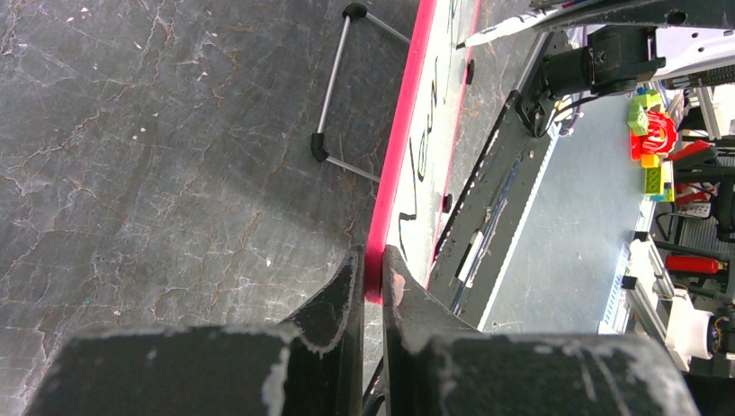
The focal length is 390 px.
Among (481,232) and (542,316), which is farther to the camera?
(542,316)

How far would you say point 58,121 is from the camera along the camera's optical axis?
238 millimetres

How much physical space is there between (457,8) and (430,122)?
0.085 metres

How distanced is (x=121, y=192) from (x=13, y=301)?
0.269 ft

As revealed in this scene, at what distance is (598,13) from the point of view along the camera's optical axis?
0.233m

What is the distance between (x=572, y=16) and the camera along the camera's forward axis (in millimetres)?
242

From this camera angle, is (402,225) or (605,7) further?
(605,7)

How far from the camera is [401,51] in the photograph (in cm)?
40.7

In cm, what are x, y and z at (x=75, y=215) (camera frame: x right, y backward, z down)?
(-18.1, -24.3, 0.5)

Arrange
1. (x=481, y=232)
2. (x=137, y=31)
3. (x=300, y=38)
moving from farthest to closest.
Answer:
(x=481, y=232), (x=300, y=38), (x=137, y=31)

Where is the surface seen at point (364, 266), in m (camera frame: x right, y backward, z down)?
(-0.001, -0.119, 0.018)

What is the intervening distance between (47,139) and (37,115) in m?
0.014

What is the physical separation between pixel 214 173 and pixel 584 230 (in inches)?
24.83

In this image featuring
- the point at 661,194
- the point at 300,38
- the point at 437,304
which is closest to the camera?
the point at 437,304

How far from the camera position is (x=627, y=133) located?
2.656 feet

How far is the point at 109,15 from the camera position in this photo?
0.253m

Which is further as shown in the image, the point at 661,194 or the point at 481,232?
the point at 661,194

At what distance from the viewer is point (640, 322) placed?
85.1 centimetres

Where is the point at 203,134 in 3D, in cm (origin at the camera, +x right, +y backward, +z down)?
(-12.1, -28.9, -5.4)

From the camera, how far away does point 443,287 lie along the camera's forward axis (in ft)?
1.478

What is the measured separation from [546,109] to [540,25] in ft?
1.176

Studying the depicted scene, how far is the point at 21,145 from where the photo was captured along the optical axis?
22.8 cm

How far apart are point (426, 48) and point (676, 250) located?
4931mm
